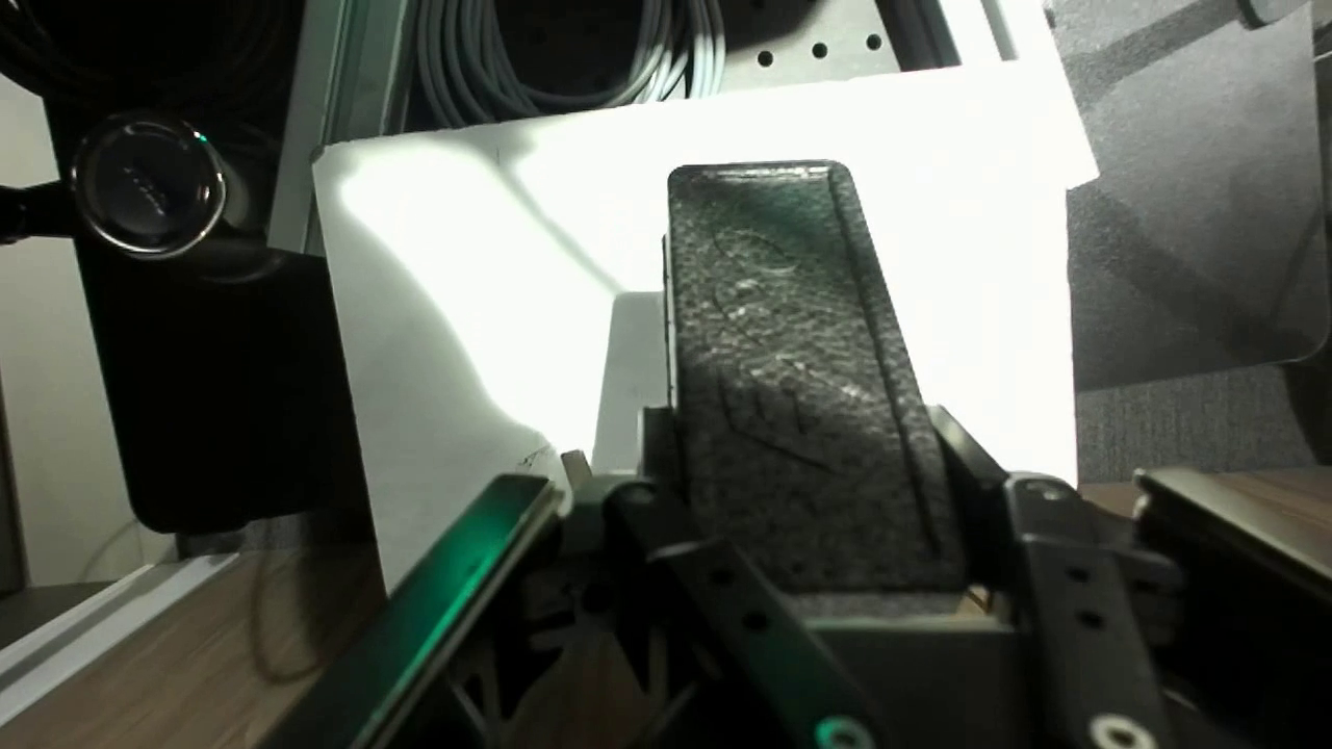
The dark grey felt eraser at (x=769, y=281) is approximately 4.9 cm in width.
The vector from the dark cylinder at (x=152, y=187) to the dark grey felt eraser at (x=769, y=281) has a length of 24.9 cm.
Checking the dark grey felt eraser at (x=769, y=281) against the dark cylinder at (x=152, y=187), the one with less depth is the dark grey felt eraser.
